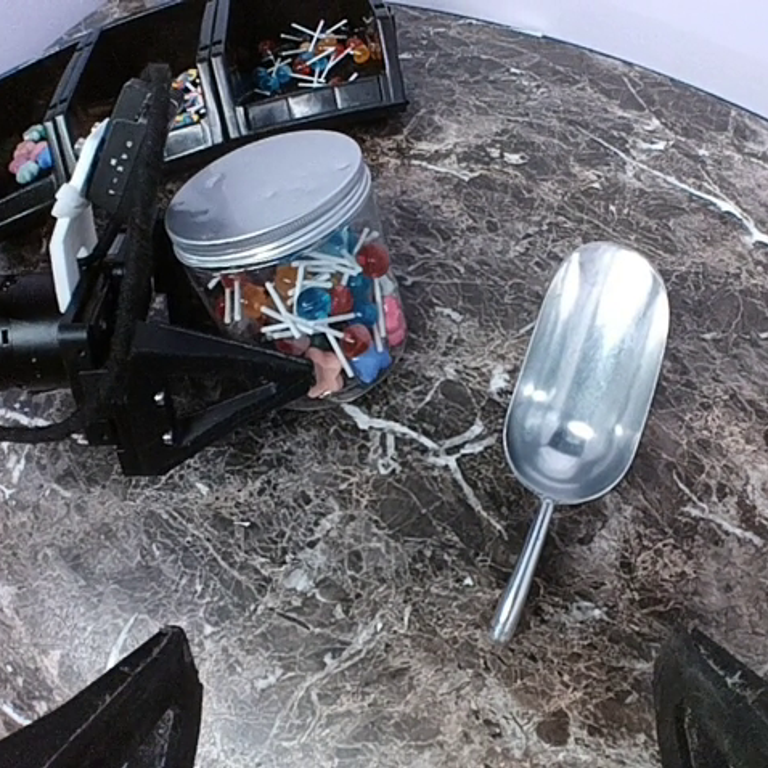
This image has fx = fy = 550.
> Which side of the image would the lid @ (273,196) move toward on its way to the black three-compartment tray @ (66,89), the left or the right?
left
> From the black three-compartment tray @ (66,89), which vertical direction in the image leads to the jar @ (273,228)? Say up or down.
down
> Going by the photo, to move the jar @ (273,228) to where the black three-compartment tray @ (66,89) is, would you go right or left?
left
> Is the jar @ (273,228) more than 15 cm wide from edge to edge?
no
